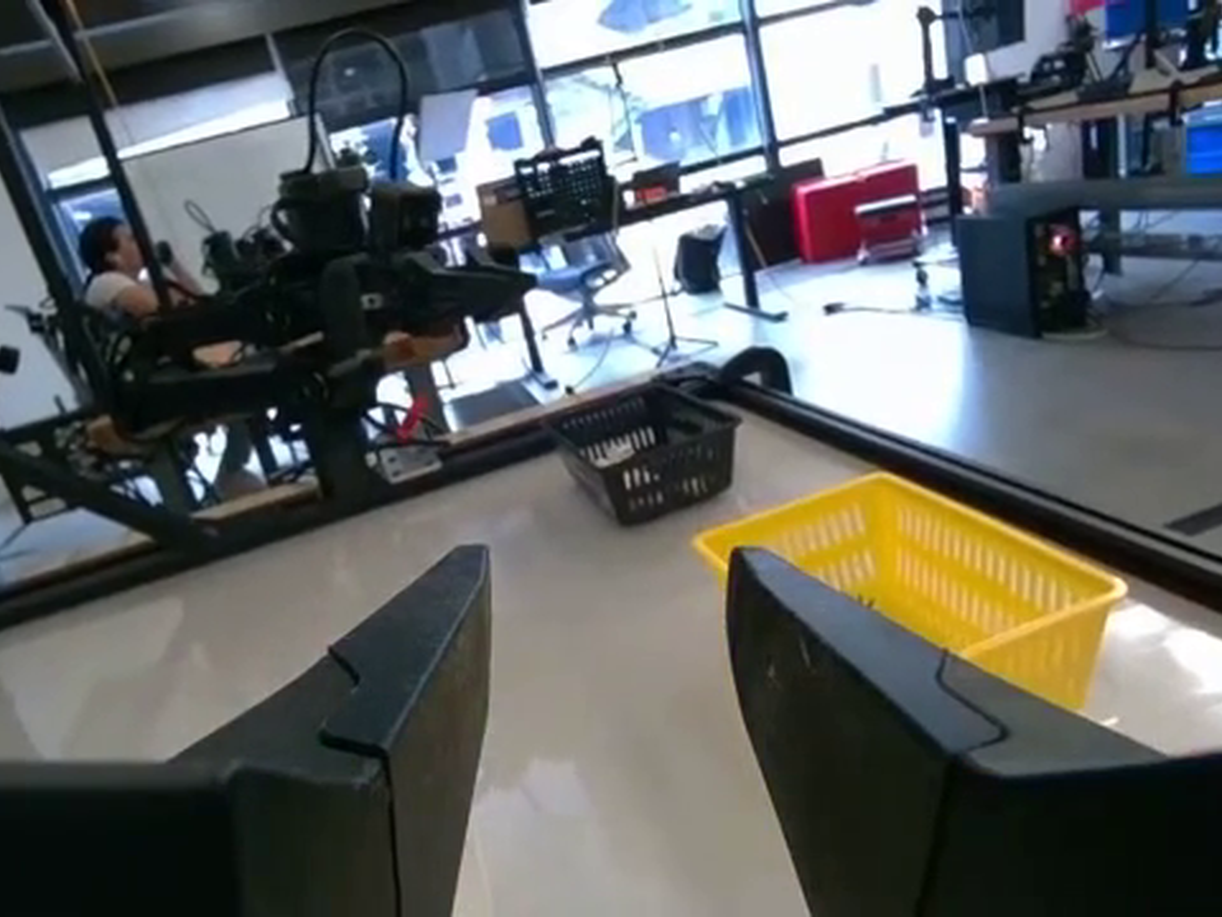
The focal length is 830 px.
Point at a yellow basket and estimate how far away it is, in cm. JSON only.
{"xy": [966, 582], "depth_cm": 38.1}
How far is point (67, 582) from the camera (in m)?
0.773
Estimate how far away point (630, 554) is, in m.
0.526
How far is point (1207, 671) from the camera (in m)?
0.330
